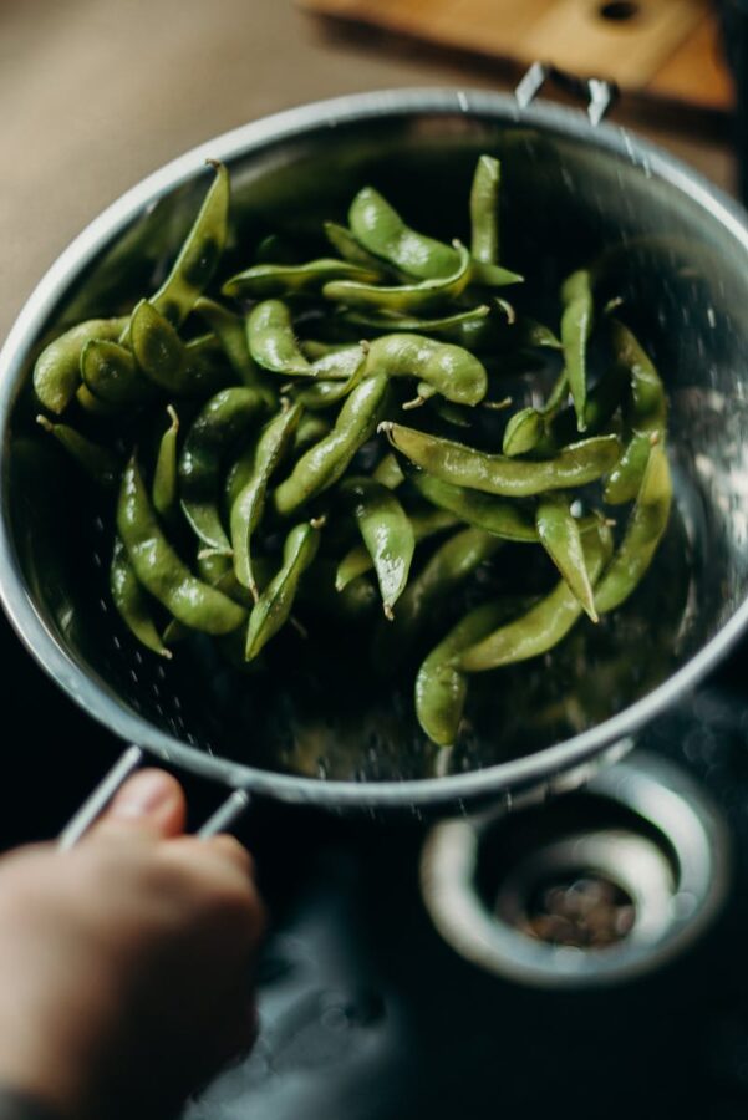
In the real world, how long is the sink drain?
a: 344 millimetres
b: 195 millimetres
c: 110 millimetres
c
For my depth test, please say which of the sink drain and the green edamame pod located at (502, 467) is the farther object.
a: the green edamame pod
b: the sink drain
b
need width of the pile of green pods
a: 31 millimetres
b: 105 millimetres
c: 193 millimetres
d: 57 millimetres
c
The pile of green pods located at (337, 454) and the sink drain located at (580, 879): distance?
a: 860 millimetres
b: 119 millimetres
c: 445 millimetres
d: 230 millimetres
d
